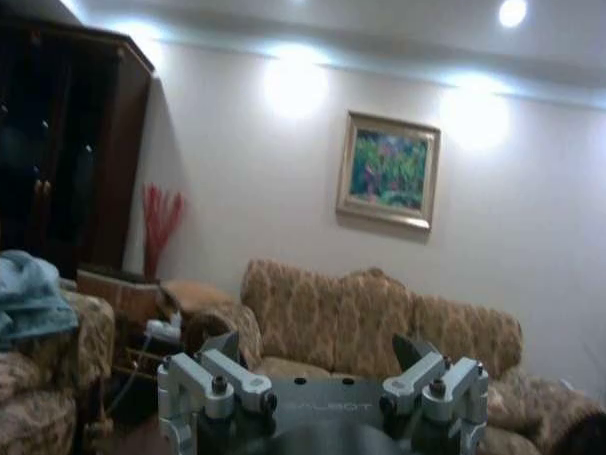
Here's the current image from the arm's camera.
What's the spatial distance between pixel 416,155 and pixel 550,446? Answer in cm.
approx 174 cm
What is the distance between the camera and pixel 416,155? Answer in cm.
276 cm.
Which one is less deep in the scene, pixel 43,364 or pixel 572,127?
Pixel 43,364, I think.
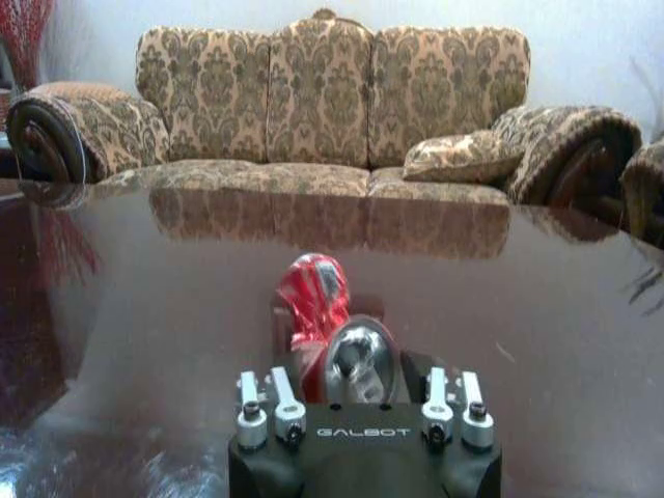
What's the spatial distance between pixel 435,218 and pixel 515,224? Answer in cm.
approx 16 cm
What is the distance between the camera and pixel 433,171? Answer in cm.
127 cm.
Which one is less deep in the scene, pixel 66,38 or pixel 435,218?
Pixel 435,218, I think.
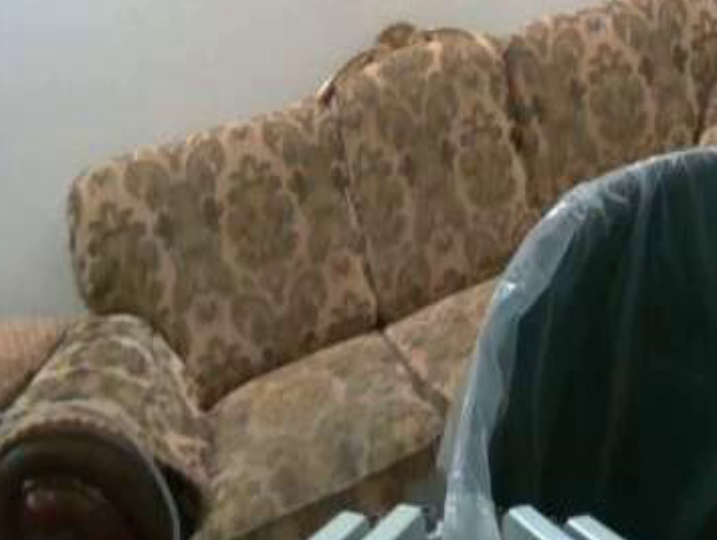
What's the spatial distance between pixel 701,211 and pixel 104,391? Answer in cm.
approx 128 cm
What is the distance between the camera and pixel 104,391? Answer in cm.
135 cm.
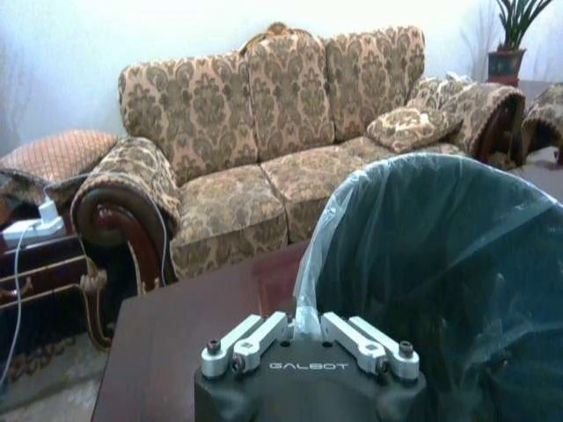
What's the spatial distance between pixel 319,67 and pixel 60,212? Answer in cm.
approx 156 cm
What is the distance between the camera and pixel 223,184? Answer in cm.
159 cm.
